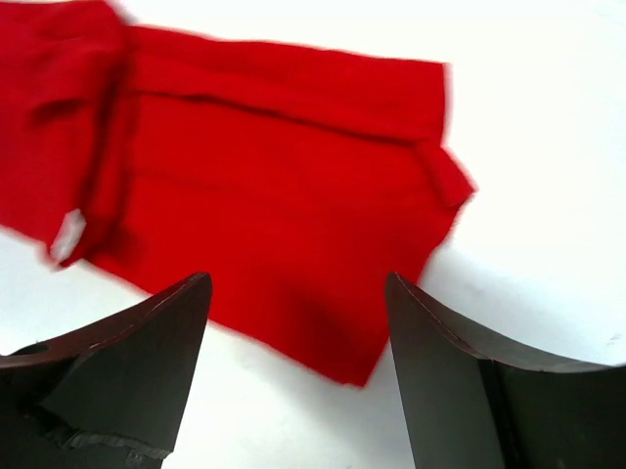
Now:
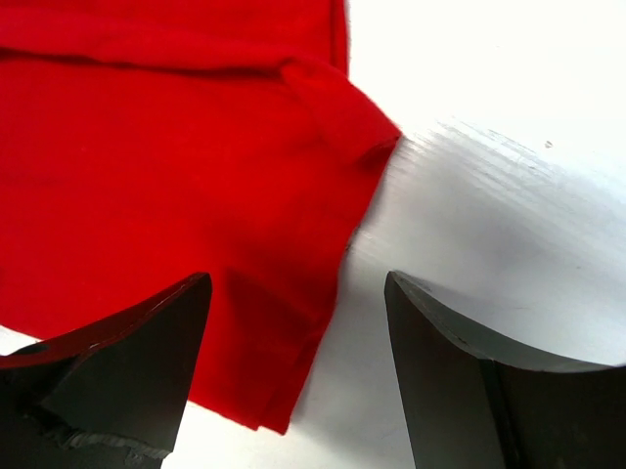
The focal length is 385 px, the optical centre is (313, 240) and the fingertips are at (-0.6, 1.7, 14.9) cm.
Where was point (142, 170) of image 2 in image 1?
[288, 191]
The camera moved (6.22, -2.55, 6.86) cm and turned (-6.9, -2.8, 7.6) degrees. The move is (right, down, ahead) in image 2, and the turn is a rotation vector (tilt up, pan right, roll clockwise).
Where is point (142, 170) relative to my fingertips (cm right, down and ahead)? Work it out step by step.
Same point in image 1: (288, 191)
Lens distortion: small
With the camera's turn undone = (288, 191) rotated by (6.9, 2.8, -7.6) degrees = (297, 146)
Parallax in x = 297 - 142 = 155 px
Pixels from centre = 297 - 313 = -16 px
Depth = (focal length * move right - pixels from centre * move ahead) / parallax = (385 * 6.22 - (-16) * 6.86) / 155 = (2394.7 - (-109.76)) / 155 = 2504.46 / 155 = 16.2 cm
Right of the camera = (x - centre x) * depth / focal length = (142 - 313) * 16.2 / 385 = -7.2 cm
Down from the camera = (y - centre y) * depth / focal length = (170 - 240) * 16.2 / 385 = -2.9 cm
From the fingertips = (right, down, depth) - fingertips = (-7.2, -2.9, 16.2) - (-0.6, 1.7, 14.9) = (-6.6, -4.6, 1.3) cm
Between the fingers? no
